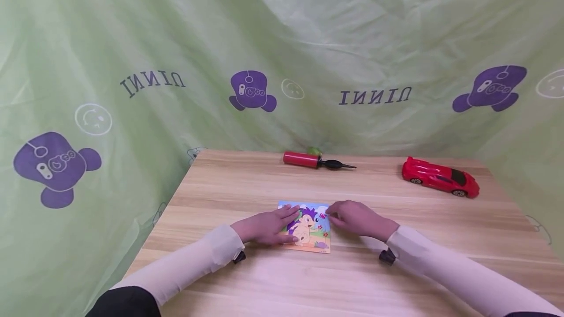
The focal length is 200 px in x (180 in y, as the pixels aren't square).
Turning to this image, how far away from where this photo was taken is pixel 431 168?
62.6 cm

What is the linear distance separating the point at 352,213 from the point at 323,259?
14.7cm

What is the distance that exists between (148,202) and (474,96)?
37.37 inches

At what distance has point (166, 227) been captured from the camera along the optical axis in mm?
580

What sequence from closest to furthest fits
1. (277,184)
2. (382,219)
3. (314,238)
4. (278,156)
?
(382,219) < (314,238) < (277,184) < (278,156)

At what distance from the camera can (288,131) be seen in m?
0.696

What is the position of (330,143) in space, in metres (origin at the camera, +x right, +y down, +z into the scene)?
(0.164, -0.060, 0.707)

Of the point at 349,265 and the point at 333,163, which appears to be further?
the point at 333,163

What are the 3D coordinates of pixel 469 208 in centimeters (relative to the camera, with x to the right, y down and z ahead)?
(51.3, 15.0, 56.3)

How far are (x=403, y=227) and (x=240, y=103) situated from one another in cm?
52.2

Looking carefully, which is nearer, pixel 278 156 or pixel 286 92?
pixel 286 92

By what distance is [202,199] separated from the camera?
637mm

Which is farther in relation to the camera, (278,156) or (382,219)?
(278,156)

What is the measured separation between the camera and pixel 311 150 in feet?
2.409

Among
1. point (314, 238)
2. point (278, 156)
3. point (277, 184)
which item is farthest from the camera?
point (278, 156)

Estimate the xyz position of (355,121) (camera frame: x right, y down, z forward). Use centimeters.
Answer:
(21.2, -12.0, 60.0)

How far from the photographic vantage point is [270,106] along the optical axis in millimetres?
616

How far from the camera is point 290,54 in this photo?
1.524 ft

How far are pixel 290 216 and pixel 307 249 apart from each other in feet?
0.321

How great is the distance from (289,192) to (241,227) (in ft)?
0.745

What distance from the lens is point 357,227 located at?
1.434 feet

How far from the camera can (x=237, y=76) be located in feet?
1.771

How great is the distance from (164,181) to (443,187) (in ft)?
2.845
